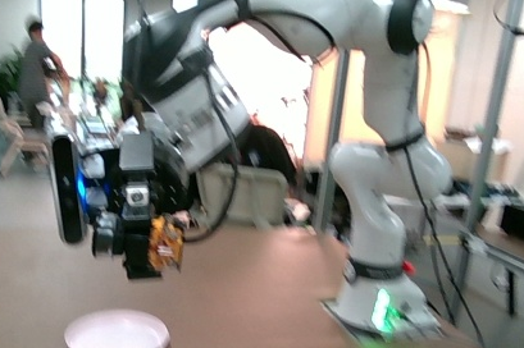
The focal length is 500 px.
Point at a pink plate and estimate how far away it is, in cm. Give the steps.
Pixel: (115, 337)
Opposite edges: (64, 339), (171, 339)
Size in pixels = 171 - 64 = 107 px
Real size ~ 19.3 cm
Distance from the camera = focal length * real size / size in pixels = 500 * 19.3 / 107 = 90.2 cm
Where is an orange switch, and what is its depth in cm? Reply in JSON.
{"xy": [167, 247], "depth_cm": 52.7}
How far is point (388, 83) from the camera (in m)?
0.869
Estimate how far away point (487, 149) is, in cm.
200.2
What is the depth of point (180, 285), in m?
1.241
